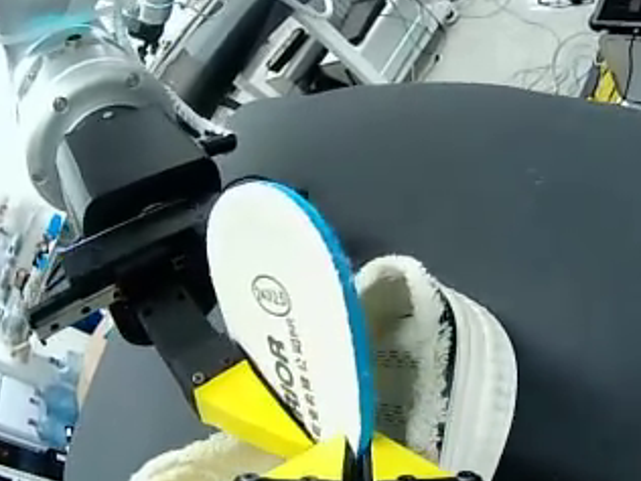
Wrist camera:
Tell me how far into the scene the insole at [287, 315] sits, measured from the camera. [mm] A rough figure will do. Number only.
106
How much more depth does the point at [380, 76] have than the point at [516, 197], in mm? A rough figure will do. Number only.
1311
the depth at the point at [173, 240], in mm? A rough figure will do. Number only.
157
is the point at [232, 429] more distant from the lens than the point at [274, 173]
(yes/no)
no
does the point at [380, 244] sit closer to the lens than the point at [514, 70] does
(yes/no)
yes
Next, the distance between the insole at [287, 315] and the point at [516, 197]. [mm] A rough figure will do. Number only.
132
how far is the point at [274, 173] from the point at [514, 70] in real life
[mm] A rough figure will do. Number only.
1314
